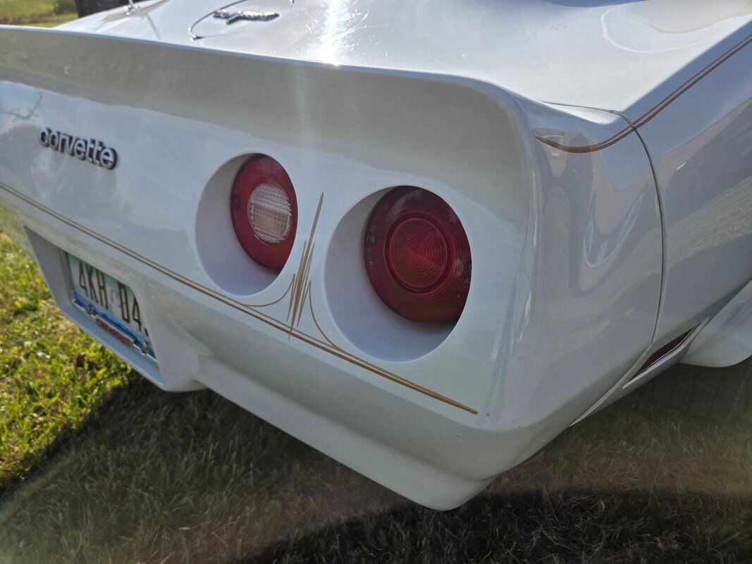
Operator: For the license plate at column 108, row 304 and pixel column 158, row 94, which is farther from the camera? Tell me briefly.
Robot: the license plate at column 108, row 304
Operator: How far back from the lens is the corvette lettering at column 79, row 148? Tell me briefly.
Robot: 171 cm, roughly.
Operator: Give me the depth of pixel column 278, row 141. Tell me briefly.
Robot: 146 cm, roughly.
